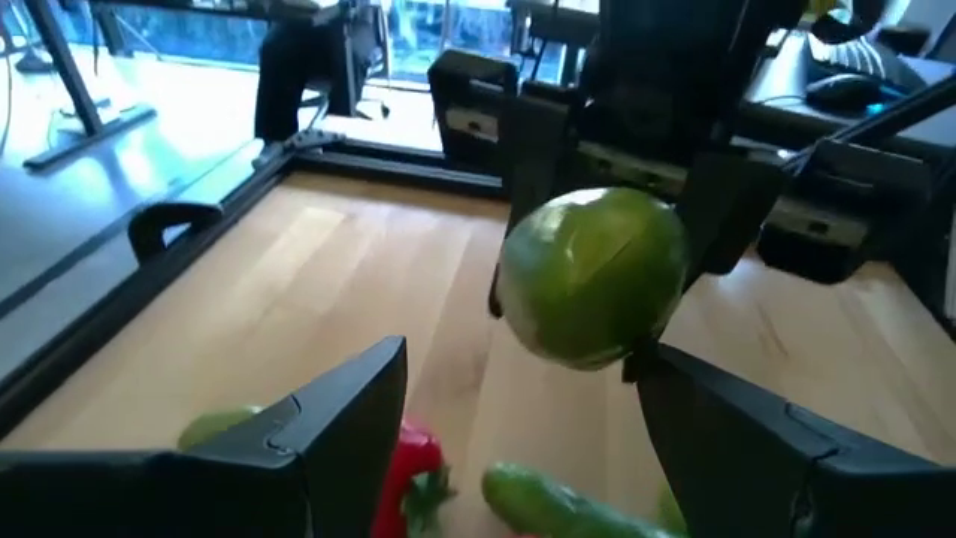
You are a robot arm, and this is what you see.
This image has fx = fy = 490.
What's the actual width across the round green fruit at <592, 275>? I need it in mm. Just the number. -> 43
Report the depth value at the round green fruit at <592, 275>. I need it in mm. Just the number. -> 94
